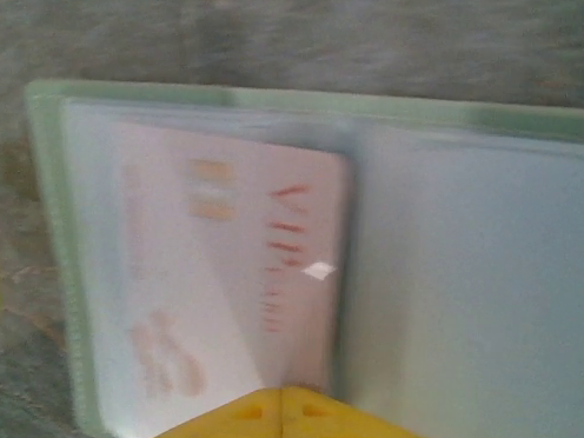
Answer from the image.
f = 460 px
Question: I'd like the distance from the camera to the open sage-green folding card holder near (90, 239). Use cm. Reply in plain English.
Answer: The distance between the lens and the open sage-green folding card holder near (90, 239) is 12.2 cm.

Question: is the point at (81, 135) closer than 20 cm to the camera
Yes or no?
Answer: yes

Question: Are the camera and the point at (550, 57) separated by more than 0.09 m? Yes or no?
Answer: no

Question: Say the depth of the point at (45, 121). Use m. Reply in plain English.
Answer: The estimated depth of the point at (45, 121) from the camera is 0.126 m.

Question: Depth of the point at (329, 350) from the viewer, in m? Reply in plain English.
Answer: In this image, the depth of the point at (329, 350) is roughly 0.092 m.

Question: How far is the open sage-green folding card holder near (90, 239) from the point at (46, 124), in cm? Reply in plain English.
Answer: The actual distance between the open sage-green folding card holder near (90, 239) and the point at (46, 124) is close to 3.5 cm.

